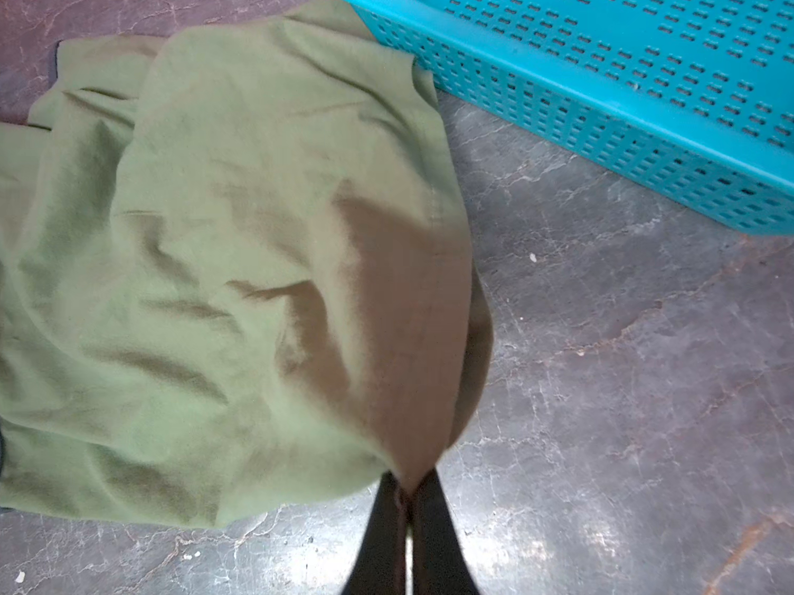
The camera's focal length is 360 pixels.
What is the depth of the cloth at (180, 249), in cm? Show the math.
Actual span ≈ 39.4 cm
Endpoints: (145, 37), (226, 523)
Span in the image = √((226 - 145)² + (523 - 37)²) = 493 px
Depth = focal length × actual span / span in the image = 360 × 39.4 / 493 = 28.8 cm
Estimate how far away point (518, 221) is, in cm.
25.1
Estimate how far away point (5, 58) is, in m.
0.406
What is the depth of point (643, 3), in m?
0.261
